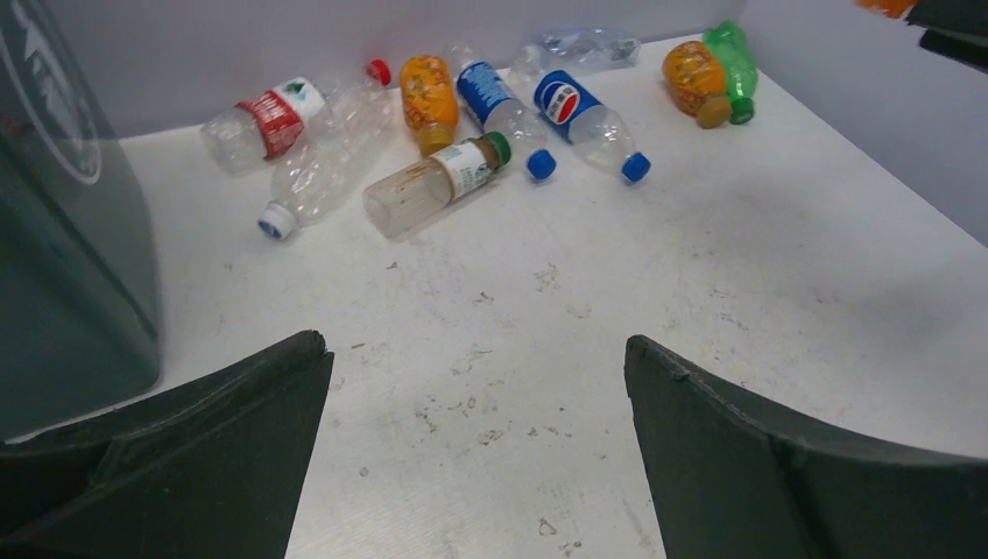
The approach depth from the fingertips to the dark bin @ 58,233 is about 4.5 in.
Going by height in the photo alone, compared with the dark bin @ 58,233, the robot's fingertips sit lower.
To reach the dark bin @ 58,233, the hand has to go left.
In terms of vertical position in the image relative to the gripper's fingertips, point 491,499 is further down.
